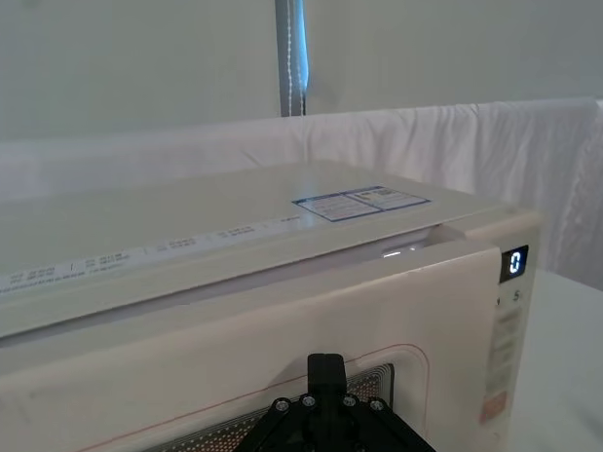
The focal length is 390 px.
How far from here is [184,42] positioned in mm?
685

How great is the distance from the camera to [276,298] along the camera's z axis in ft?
0.587

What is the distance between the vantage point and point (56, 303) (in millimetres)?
173

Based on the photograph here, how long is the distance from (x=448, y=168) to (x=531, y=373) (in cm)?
37.6

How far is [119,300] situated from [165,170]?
338mm

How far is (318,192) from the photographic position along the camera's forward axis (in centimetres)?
35.5

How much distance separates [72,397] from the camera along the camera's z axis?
152 millimetres

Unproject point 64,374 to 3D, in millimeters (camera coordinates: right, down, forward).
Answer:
(-93, 58, 150)

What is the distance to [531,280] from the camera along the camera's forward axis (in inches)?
11.33

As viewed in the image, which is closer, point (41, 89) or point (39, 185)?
point (39, 185)

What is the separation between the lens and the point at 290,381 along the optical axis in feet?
0.592

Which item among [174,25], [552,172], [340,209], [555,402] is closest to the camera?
[340,209]

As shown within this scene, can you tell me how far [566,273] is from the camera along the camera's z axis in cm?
100.8

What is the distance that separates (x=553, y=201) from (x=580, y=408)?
615 mm

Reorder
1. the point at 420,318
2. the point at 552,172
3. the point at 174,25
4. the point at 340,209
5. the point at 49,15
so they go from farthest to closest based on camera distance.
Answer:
the point at 552,172 → the point at 174,25 → the point at 49,15 → the point at 340,209 → the point at 420,318

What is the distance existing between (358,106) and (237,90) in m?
0.297

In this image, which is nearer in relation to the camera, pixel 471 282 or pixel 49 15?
pixel 471 282

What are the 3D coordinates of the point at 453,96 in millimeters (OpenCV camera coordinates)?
(395, -336, 1000)

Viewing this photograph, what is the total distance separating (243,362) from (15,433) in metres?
0.090

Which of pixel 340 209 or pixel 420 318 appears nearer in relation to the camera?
pixel 420 318

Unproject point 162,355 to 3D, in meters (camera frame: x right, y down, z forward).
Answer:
(-0.058, 0.054, 0.160)

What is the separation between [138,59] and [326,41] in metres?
0.384

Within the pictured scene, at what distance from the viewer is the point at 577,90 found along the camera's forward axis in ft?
3.899
